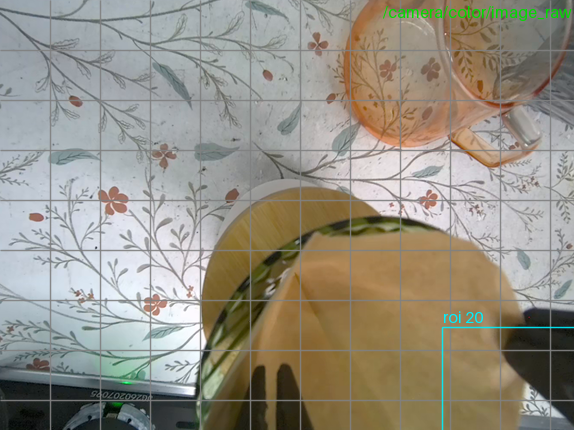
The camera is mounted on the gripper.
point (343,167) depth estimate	9 inches
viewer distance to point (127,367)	9 inches
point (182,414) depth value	9 inches
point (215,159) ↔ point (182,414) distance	8 inches
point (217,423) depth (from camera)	3 inches
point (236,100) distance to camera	8 inches
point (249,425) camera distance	3 inches
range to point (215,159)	8 inches
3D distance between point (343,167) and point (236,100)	4 inches
